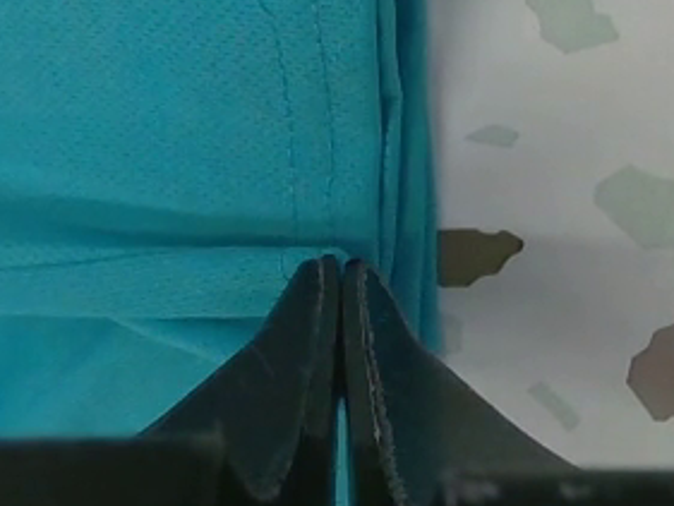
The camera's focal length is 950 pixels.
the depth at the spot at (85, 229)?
around 17.3 centimeters

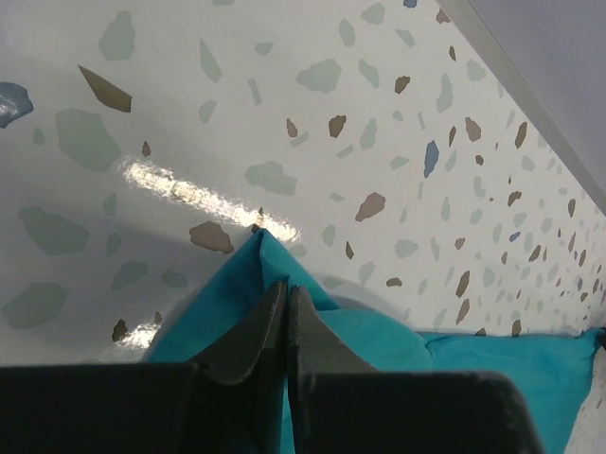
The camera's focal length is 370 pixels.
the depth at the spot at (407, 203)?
around 21.8 centimeters

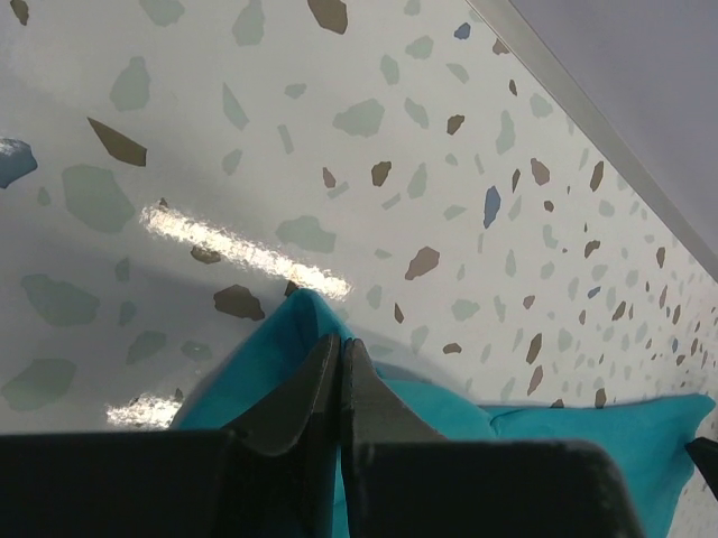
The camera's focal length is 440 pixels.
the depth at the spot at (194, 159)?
around 14.4 centimeters

